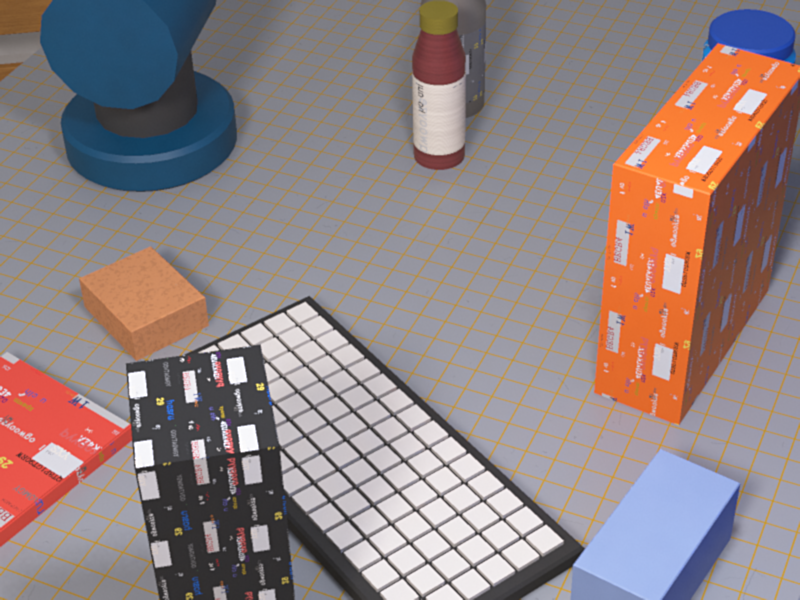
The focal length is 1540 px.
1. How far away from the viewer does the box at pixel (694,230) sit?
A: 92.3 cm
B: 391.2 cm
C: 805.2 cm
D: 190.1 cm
A
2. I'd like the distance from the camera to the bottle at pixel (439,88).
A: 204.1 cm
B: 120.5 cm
B
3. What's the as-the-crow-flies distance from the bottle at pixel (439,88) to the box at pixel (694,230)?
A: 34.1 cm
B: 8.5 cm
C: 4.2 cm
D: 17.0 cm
A
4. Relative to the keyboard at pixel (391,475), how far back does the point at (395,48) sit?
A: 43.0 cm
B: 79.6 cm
A
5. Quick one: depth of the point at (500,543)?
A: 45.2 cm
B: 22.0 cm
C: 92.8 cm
C
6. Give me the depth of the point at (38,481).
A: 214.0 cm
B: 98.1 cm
B
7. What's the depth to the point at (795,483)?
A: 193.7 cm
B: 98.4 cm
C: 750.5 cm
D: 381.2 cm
B
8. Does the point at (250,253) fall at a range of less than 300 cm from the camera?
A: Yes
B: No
A
